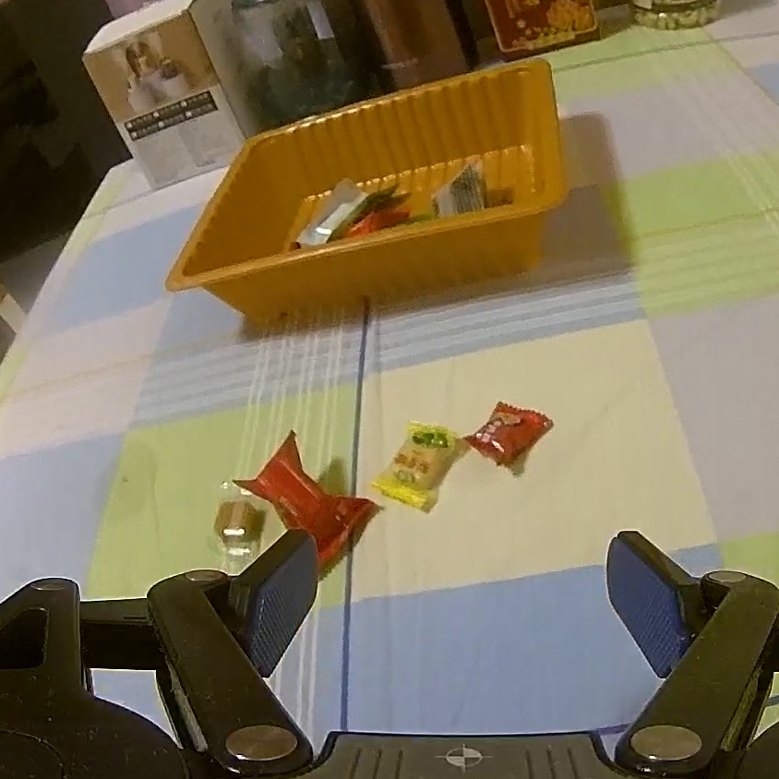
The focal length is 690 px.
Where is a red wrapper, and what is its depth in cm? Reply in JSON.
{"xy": [333, 521], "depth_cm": 33.6}
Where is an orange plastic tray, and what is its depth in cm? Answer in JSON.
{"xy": [497, 116], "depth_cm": 53.1}
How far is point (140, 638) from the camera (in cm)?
8.1
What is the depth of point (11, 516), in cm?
41.8
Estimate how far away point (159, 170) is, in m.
0.687
